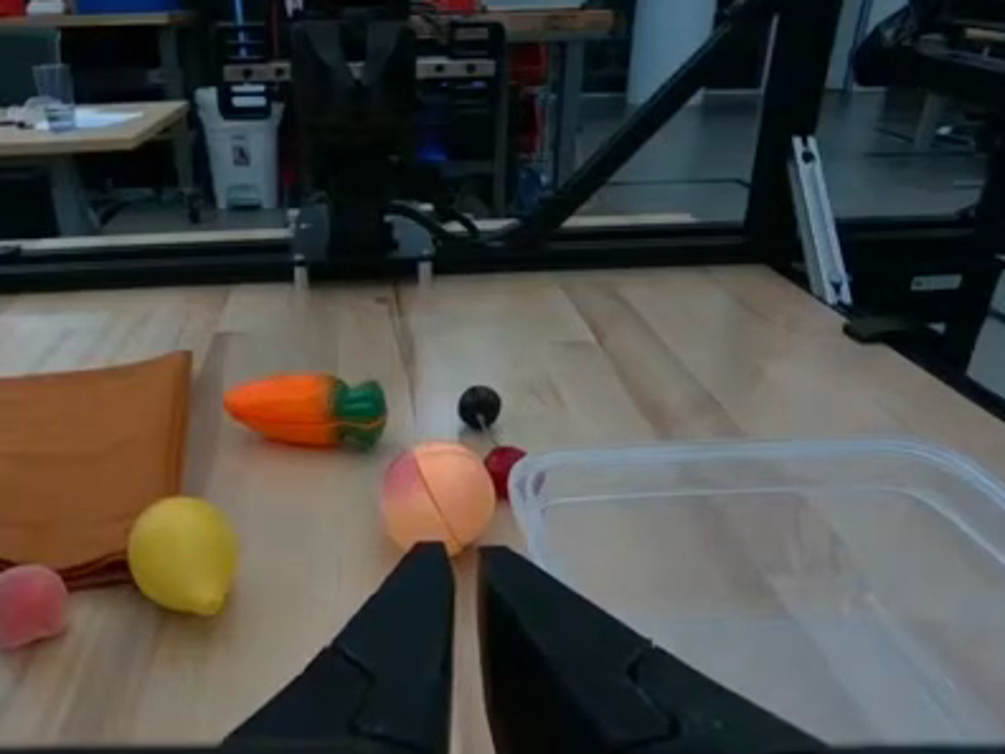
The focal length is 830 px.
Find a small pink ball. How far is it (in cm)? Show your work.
Location: (26, 595)
Opposite edges: (15, 566), (38, 639)
Span in the image = sqrt((38 - 15)^2 + (639 - 566)^2) = 77 px
True span ≈ 3.0 cm
Depth = focal length * true span / span in the image = 830 * 3.0 / 77 = 32.3 cm
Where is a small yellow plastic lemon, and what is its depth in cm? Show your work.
Location: (178, 544)
Opposite edges: (172, 607), (192, 499)
Span in the image = sqrt((192 - 172)^2 + (607 - 499)^2) = 110 px
True span ≈ 4.4 cm
Depth = focal length * true span / span in the image = 830 * 4.4 / 110 = 33.2 cm
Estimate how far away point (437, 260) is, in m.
0.730
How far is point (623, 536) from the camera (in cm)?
37.9
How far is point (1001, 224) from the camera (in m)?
0.654
